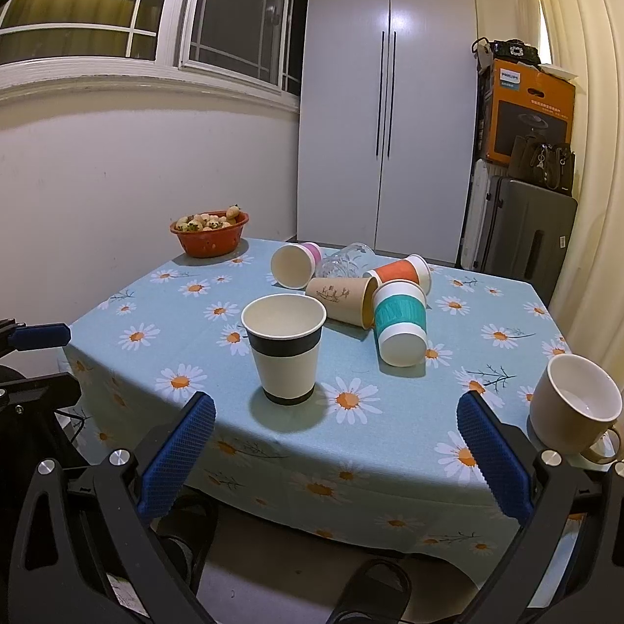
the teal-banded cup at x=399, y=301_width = 0.058 metres
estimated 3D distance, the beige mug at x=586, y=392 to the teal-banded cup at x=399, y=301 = 0.260 metres
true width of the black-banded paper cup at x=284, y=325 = 0.061 metres
